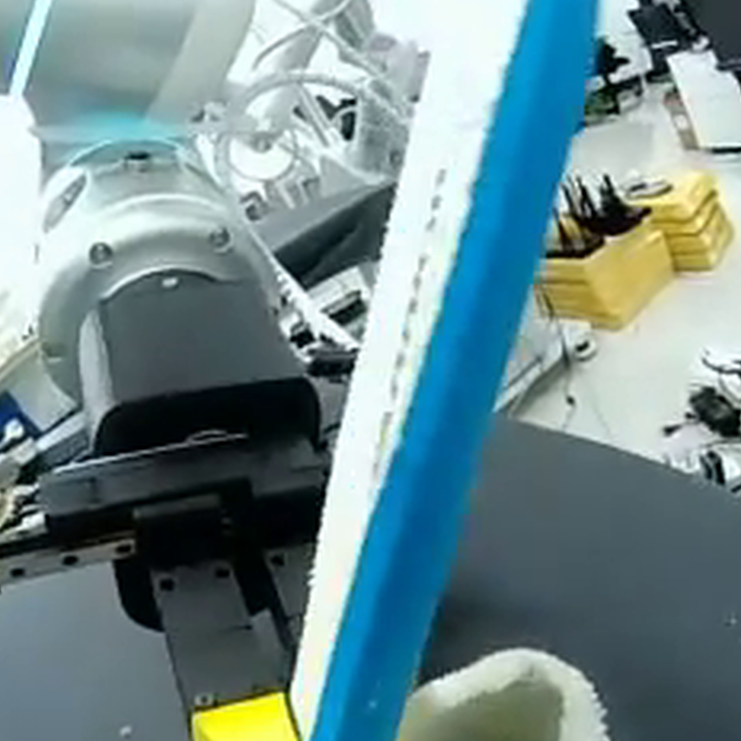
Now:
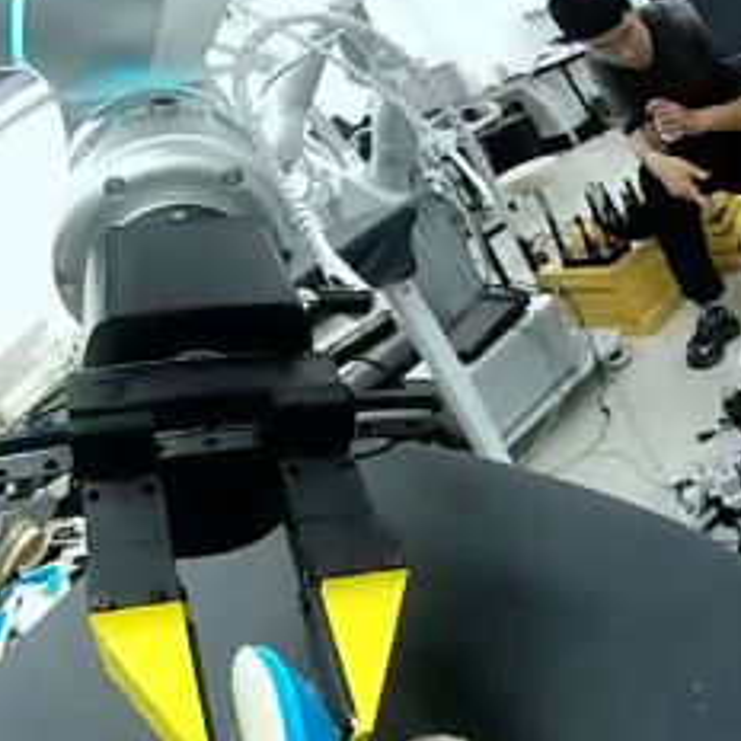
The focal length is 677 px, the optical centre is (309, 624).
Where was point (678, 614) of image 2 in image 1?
[713, 568]
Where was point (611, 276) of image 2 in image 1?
[583, 268]
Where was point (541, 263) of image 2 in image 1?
hidden
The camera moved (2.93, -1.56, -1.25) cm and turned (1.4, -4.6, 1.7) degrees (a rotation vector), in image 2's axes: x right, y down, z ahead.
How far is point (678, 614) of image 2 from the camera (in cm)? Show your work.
Same point in image 1: (713, 568)
Lens distortion: too large to triangulate
Depth by eye ≈ 20.0 cm
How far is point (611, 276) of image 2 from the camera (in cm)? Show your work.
Same point in image 1: (583, 268)
Lens distortion: too large to triangulate
Depth by eye ≈ 165.2 cm
